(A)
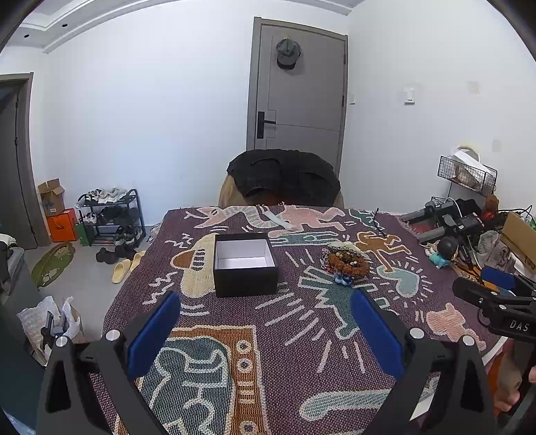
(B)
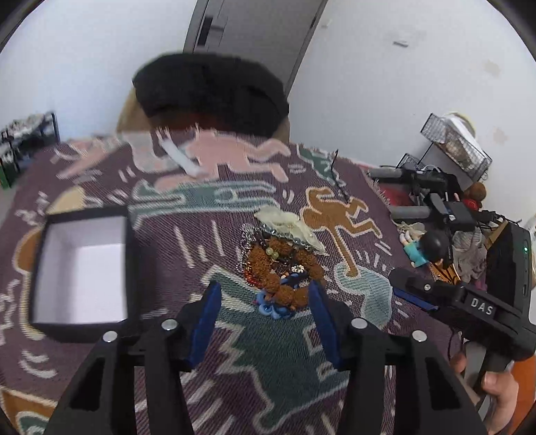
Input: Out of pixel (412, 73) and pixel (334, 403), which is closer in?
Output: Pixel (334, 403).
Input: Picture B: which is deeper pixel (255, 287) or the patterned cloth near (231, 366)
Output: Pixel (255, 287).
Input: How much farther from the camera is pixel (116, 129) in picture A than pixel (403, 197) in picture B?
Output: 3.1 ft.
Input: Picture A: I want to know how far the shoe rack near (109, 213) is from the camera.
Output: ~5.1 ft.
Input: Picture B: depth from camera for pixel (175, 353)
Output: ~0.2 ft.
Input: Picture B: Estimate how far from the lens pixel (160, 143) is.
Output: ~1.1 ft.
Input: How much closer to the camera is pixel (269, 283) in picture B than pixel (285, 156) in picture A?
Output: 2.3 ft.
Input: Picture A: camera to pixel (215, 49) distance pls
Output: ~4.4 ft.
